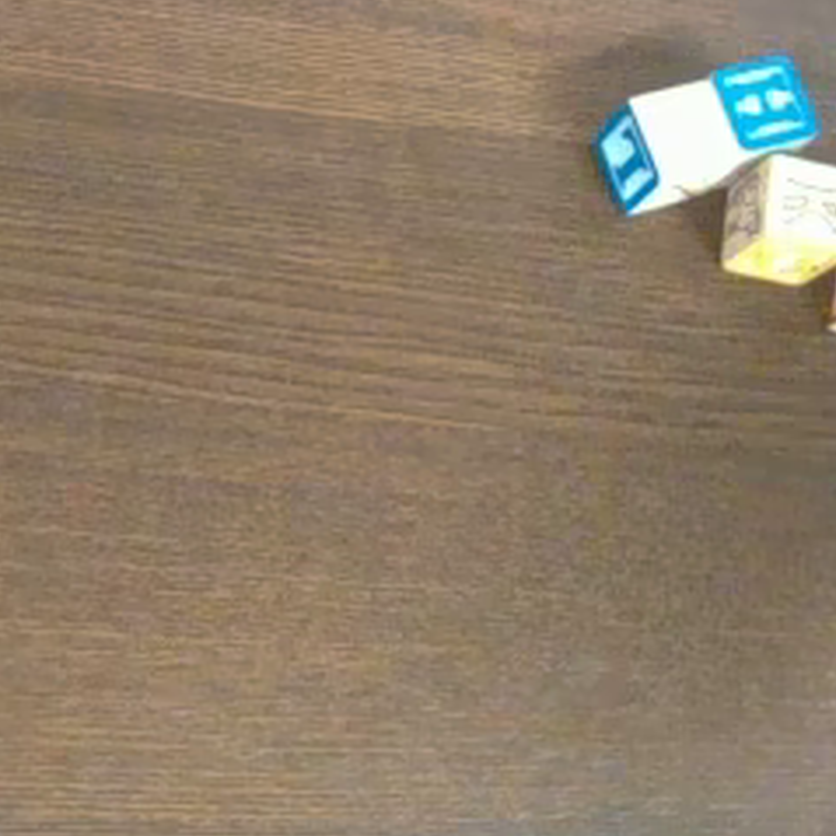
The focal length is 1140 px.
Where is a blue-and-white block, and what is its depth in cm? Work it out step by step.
Location: (690, 131)
Edges: (602, 171), (803, 91)
Size in the image = √((803 - 602)² + (171 - 91)²) = 216 px
Physical size ≈ 7.1 cm
Distance = focal length · physical size / size in the image = 1140 · 7.1 / 216 = 37.5 cm
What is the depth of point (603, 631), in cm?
36.2
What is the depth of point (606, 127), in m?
0.385
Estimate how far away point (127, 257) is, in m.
0.367
